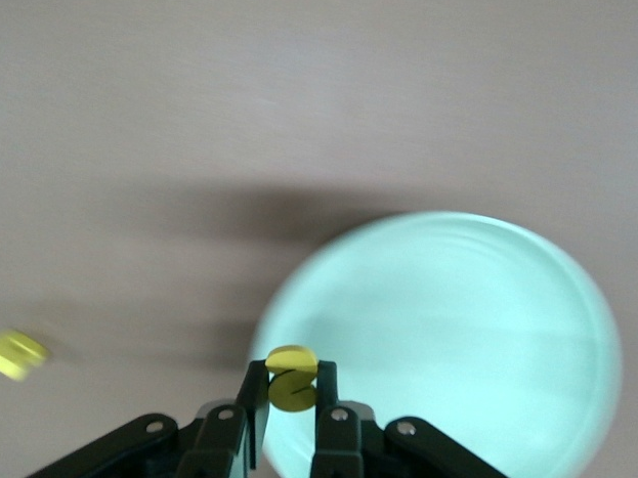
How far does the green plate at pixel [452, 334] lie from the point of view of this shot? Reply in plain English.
The distance from the camera to the green plate at pixel [452, 334] is 23.2 cm.
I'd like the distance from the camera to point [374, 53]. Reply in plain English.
From where the picture was taken, point [374, 53] is about 20.5 cm away.
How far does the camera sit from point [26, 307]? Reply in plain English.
Point [26, 307] lies at roughly 22.9 cm from the camera.
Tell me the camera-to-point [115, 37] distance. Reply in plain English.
Point [115, 37] has a depth from the camera of 20.1 cm.
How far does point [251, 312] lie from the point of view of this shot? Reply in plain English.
Relative to the camera, point [251, 312] sits at a depth of 23.1 cm.
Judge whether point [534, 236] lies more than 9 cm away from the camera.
Yes
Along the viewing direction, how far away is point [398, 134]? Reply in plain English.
In camera coordinates, point [398, 134] has a depth of 21.3 cm.
